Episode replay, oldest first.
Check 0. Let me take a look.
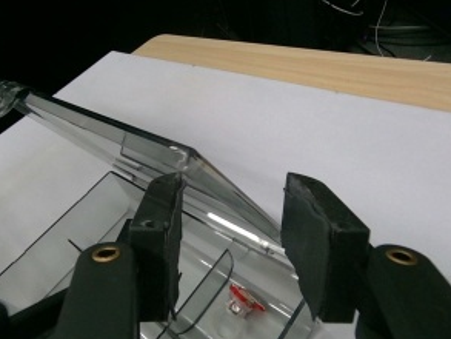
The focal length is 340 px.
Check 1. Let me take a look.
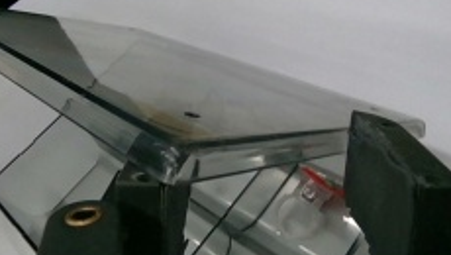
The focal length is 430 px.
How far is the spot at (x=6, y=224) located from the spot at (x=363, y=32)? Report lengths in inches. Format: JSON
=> {"estimate_in": 10.2}
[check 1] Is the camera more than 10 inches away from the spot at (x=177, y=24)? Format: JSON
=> {"estimate": true}
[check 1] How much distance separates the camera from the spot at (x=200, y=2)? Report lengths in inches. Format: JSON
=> {"estimate_in": 14.2}
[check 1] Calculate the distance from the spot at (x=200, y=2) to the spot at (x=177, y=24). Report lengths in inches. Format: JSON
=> {"estimate_in": 1.1}
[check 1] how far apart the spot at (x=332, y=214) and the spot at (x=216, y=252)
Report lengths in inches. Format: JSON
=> {"estimate_in": 2.3}
